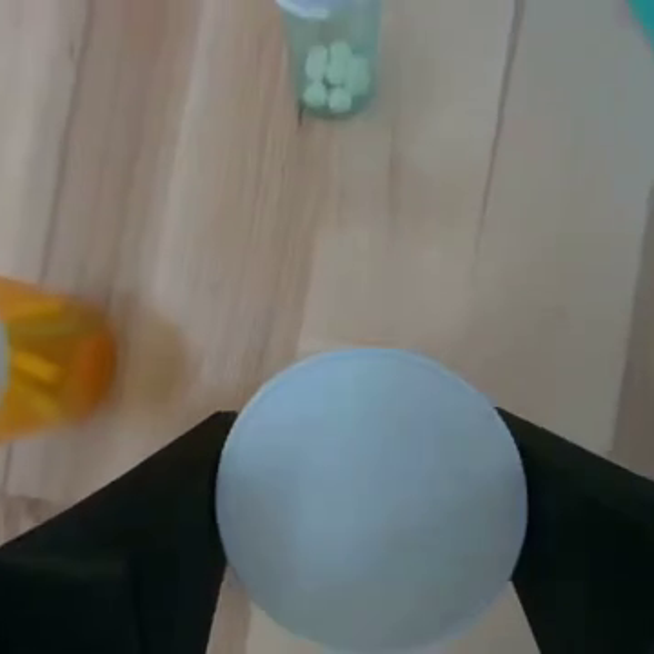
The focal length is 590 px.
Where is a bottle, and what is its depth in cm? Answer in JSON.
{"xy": [344, 69], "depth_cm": 15.7}
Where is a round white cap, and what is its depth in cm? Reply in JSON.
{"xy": [373, 502], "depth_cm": 8.5}
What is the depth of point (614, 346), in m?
0.16
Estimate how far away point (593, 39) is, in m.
0.16
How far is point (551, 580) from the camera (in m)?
0.08
